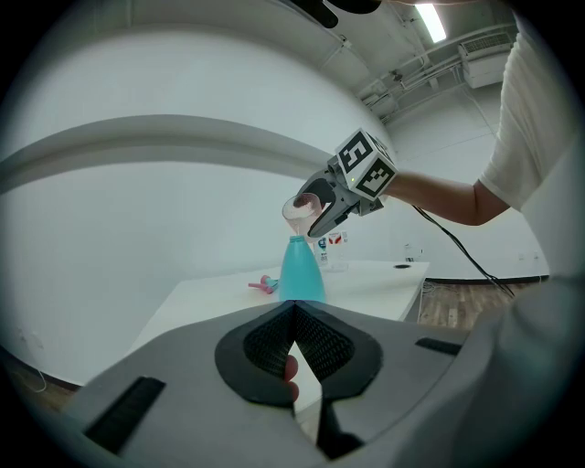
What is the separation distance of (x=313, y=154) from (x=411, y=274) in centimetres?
89.0

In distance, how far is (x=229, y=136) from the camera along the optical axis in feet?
2.000

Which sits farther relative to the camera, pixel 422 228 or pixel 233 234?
pixel 422 228

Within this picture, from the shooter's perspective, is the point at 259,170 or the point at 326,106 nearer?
the point at 259,170

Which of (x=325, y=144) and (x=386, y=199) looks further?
(x=386, y=199)

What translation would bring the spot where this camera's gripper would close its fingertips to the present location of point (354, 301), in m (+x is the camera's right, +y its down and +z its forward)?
(0.111, 0.085, 0.145)

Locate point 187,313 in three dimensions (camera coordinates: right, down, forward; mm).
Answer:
(-228, 168, 224)

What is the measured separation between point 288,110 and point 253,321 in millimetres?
1115

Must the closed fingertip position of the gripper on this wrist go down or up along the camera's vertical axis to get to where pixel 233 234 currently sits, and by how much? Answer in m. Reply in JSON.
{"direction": "up", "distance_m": 0.050}

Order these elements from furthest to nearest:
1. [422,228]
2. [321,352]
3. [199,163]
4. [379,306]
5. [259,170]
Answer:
[422,228] → [259,170] → [199,163] → [379,306] → [321,352]

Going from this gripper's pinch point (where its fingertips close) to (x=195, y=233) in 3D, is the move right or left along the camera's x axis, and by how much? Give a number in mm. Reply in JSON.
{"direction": "left", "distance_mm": 478}

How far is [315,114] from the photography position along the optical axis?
2.928ft

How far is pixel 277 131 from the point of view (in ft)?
2.241

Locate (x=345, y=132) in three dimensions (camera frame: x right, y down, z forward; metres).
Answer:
(0.473, -0.965, 1.093)

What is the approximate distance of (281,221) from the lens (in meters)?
0.816

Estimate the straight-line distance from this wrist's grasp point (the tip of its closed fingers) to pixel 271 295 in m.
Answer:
0.252

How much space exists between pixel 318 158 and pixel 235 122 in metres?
0.599

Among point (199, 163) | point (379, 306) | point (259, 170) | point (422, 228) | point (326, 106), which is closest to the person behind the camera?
point (379, 306)

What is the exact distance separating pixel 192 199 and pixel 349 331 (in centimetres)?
75.9

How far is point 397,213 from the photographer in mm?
1813

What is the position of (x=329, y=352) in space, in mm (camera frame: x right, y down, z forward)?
(20, 71, 67)

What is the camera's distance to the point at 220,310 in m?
0.253

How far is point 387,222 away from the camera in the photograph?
1618 millimetres

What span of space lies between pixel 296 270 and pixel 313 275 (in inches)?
1.09

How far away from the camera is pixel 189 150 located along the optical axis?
55.6 centimetres

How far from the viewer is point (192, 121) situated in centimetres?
44.5

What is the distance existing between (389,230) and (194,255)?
80.40 inches
